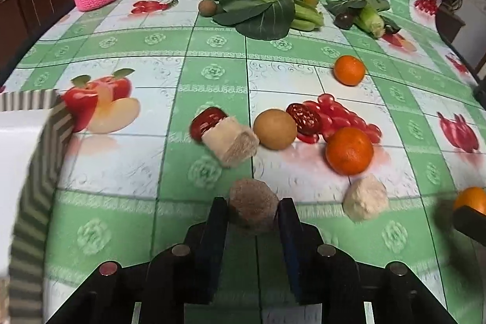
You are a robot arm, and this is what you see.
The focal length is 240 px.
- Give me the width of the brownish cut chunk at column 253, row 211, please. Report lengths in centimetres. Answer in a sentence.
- For the brownish cut chunk at column 253, row 211, the width is 2.3 cm.
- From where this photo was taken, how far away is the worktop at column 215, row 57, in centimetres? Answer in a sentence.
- Looking through the camera, the worktop at column 215, row 57 is about 21.5 cm away.
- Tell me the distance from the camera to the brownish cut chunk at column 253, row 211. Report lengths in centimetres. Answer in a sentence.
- The picture puts the brownish cut chunk at column 253, row 211 at a depth of 11.1 cm.
